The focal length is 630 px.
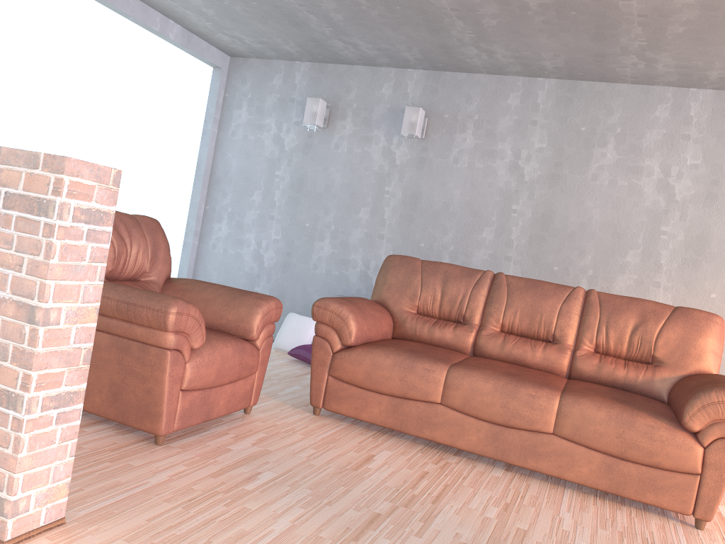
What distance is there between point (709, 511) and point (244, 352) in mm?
2210

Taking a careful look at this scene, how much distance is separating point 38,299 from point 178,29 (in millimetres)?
4059

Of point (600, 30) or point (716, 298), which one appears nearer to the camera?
point (600, 30)

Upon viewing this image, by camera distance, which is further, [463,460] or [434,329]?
[434,329]

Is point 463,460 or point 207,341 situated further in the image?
point 463,460

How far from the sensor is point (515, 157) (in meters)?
4.82

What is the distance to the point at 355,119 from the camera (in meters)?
5.31

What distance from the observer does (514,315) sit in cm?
376

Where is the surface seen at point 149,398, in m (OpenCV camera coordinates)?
(-0.87, 0.52, 2.57)

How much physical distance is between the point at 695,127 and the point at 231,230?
151 inches

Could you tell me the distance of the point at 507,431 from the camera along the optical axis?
10.1 feet

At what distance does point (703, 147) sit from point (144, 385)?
3.94 meters

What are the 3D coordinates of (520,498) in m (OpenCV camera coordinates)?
(0.70, 1.00, 2.77)

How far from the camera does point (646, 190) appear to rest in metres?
4.48

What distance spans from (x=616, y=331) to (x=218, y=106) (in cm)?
399

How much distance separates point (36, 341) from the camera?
65.1 inches

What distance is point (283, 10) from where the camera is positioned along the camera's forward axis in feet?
14.2

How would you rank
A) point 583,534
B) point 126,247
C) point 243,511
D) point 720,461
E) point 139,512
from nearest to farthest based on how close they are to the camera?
1. point 139,512
2. point 243,511
3. point 583,534
4. point 720,461
5. point 126,247

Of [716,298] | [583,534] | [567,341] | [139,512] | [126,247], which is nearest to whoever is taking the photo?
[139,512]

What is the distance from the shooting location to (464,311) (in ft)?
12.7

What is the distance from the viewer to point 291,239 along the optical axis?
550 cm

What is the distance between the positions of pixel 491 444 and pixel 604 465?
0.52 m

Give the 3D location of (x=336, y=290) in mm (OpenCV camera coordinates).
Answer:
(-219, 159, 5329)
